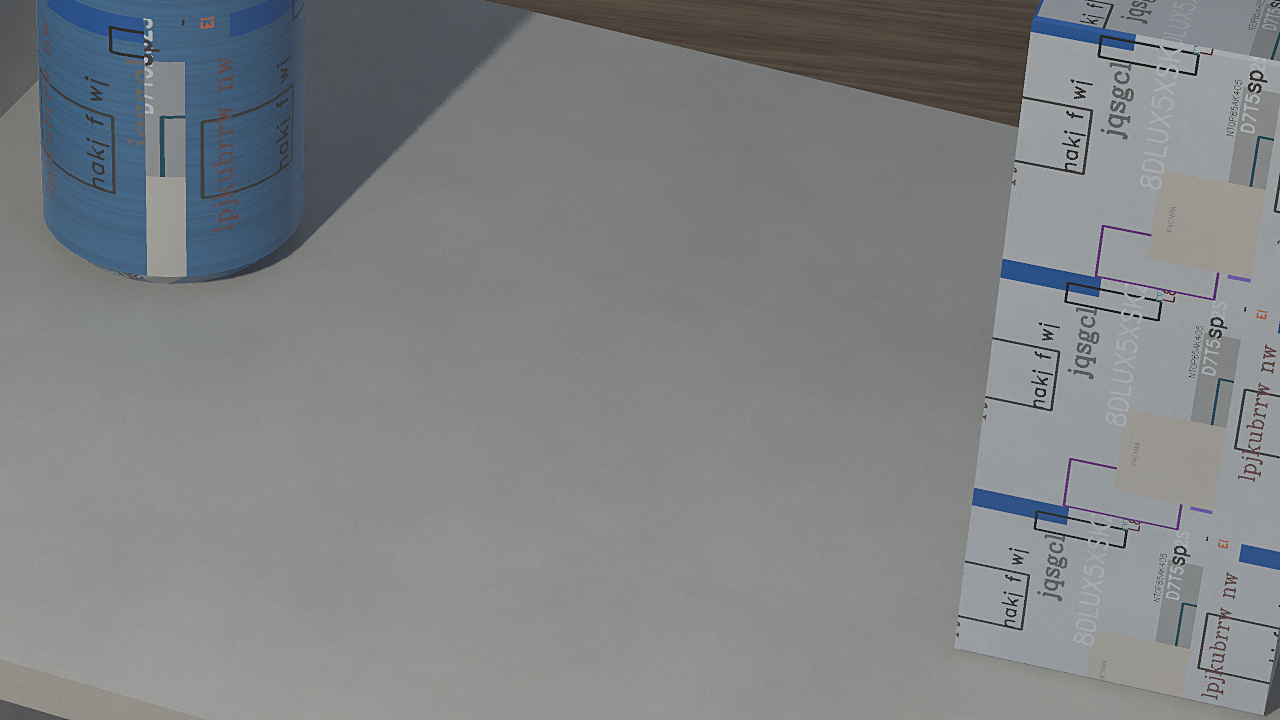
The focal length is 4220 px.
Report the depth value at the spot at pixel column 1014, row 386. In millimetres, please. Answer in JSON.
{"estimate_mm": 899}

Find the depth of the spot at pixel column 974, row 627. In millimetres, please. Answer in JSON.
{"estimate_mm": 937}

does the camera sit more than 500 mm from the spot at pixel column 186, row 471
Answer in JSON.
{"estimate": true}

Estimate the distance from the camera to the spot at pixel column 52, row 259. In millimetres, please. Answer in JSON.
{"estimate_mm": 1052}

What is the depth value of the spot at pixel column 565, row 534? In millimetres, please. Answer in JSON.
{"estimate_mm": 970}

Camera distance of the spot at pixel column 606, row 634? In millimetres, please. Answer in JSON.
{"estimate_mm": 940}

